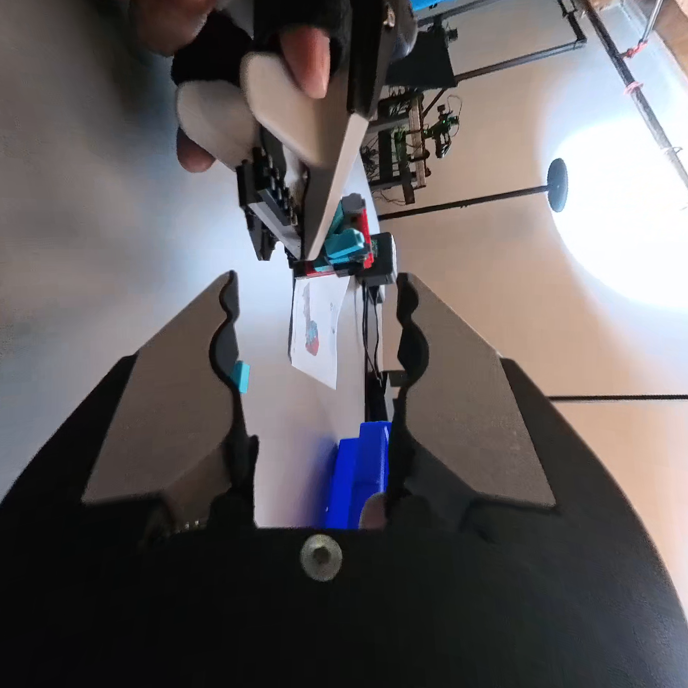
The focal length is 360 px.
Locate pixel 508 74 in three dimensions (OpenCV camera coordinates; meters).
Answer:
(1.706, -2.844, 3.593)

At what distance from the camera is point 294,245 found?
0.539ft

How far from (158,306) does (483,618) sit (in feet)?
0.490

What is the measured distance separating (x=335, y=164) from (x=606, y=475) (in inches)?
5.33

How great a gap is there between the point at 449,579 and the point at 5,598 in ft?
0.199

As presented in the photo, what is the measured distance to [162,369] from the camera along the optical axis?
0.085m

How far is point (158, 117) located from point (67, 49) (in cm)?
4.4

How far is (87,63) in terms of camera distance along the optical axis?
0.117m

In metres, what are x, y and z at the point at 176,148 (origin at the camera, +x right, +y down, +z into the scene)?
(-0.077, -0.091, 0.152)

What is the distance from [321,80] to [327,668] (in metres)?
0.159

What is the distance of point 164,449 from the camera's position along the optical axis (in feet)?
0.225

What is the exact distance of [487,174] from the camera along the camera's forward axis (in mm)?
3284

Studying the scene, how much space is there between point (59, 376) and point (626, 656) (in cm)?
14.0

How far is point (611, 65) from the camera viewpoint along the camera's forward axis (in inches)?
130.55

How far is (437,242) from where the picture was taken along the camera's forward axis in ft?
10.457

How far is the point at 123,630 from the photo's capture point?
0.149 ft

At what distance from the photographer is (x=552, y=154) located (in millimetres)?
3188

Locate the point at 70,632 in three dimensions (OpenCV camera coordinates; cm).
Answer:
(-3.3, 3.4, 4.5)
